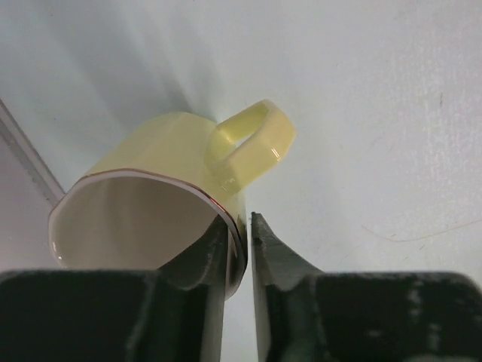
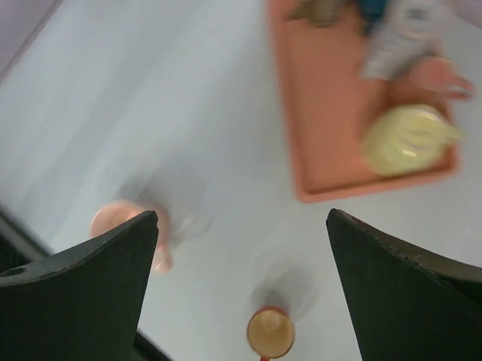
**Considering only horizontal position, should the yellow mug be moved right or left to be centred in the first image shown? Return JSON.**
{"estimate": "right"}

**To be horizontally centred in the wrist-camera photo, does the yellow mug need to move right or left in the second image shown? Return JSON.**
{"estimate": "left"}

